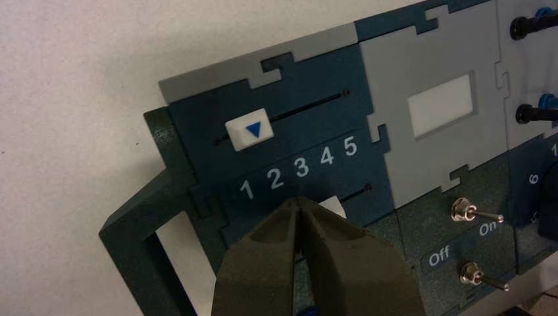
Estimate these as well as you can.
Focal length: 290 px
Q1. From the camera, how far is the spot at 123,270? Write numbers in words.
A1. Thirteen centimetres.

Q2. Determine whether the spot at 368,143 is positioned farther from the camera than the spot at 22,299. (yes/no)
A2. No.

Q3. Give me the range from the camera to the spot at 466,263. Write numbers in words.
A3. Twenty centimetres.

